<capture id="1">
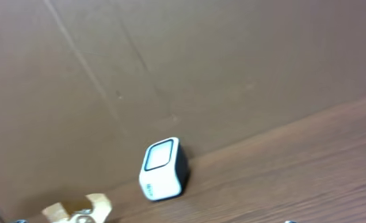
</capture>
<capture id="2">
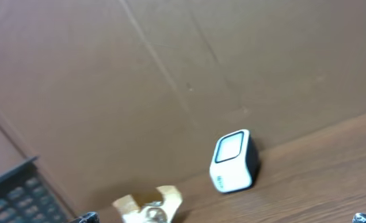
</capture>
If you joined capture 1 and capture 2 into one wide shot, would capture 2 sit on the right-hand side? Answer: no
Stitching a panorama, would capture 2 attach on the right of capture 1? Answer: no
